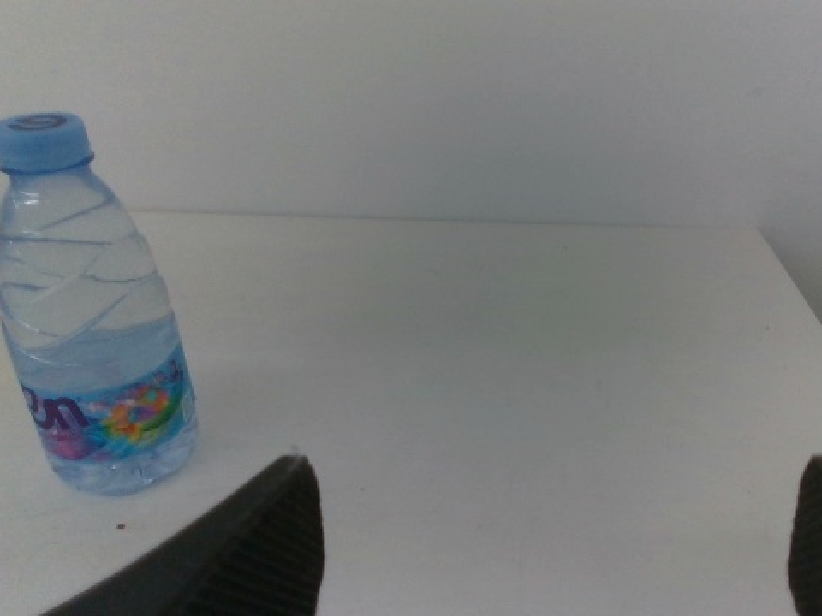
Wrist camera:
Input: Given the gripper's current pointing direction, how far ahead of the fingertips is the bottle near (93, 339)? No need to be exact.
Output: about 19 centimeters
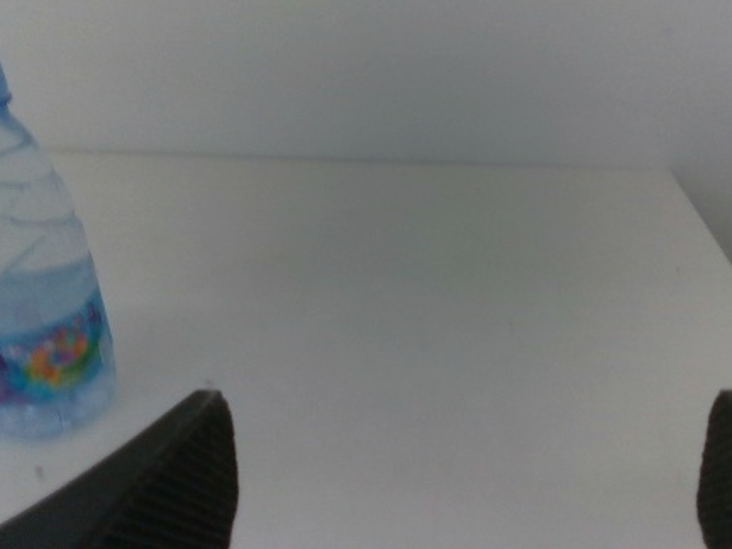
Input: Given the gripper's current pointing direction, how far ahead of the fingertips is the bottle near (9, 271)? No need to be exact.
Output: about 19 centimeters
